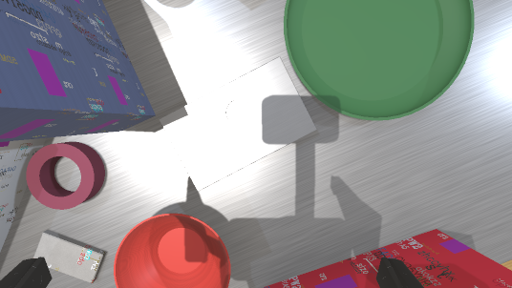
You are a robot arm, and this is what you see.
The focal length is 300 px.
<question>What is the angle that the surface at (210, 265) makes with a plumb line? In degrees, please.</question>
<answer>39 degrees</answer>
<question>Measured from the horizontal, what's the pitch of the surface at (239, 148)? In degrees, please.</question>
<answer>0 degrees</answer>
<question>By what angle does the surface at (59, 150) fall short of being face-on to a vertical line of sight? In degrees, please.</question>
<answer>0 degrees</answer>
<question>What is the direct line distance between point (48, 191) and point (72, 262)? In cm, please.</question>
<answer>6.4 cm</answer>
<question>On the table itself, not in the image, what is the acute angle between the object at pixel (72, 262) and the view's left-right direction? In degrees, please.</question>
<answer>22 degrees</answer>
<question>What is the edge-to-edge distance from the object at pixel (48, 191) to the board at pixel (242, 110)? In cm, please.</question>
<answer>6.1 cm</answer>
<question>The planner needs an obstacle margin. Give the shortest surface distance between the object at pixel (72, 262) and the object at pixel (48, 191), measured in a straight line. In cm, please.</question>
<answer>2.7 cm</answer>
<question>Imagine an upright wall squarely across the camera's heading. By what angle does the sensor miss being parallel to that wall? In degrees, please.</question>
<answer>85 degrees</answer>
